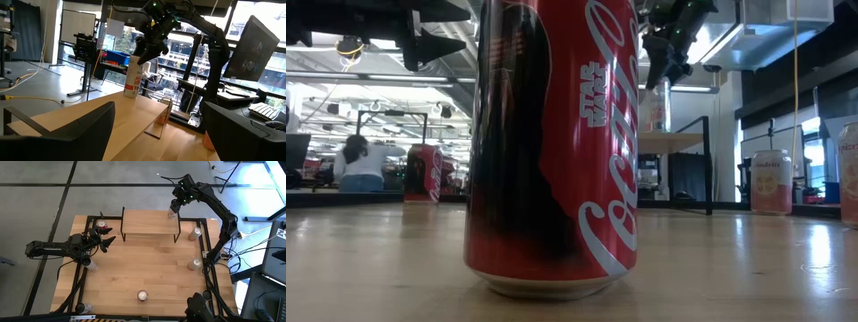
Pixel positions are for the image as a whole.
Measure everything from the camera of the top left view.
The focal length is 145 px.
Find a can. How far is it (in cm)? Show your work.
Position in the image: (132, 77)
Edge pixels: (129, 97), (137, 56)
Span in the image = √((137 − 129)² + (97 − 56)²) = 42 px
True span ≈ 15.1 cm
Distance from the camera = focal length × true span / span in the image = 145 × 15.1 / 42 = 52.1 cm
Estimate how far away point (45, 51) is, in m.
4.36
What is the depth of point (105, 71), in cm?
383.2
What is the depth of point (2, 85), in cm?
251.1
